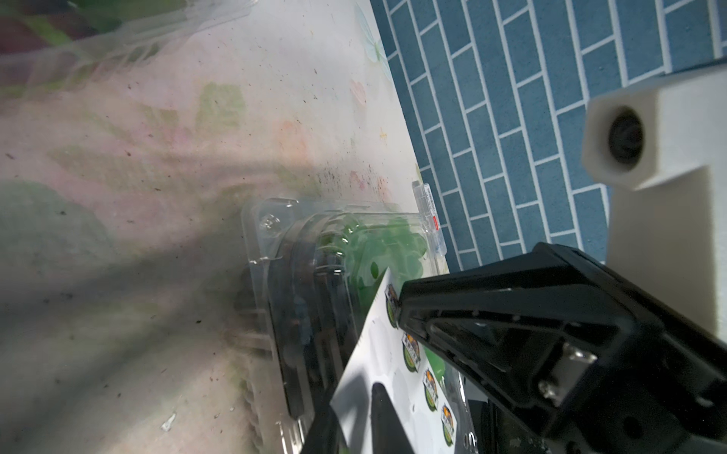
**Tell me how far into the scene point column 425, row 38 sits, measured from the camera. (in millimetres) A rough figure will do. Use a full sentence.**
The range from the camera to point column 425, row 38 is 471 millimeters.

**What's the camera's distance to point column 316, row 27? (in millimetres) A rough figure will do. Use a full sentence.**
Looking through the camera, point column 316, row 27 is about 288 millimeters away.

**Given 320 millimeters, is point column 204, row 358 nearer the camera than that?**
yes

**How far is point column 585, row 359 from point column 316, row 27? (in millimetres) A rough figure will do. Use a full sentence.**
Point column 585, row 359 and point column 316, row 27 are 356 millimeters apart.

